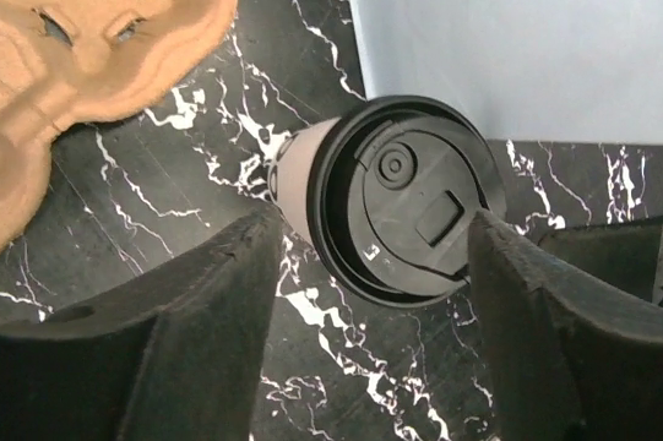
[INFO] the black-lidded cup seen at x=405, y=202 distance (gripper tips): 5.6 centimetres.
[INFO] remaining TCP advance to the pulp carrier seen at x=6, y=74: 7.1 centimetres.
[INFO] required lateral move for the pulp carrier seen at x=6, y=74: Left.
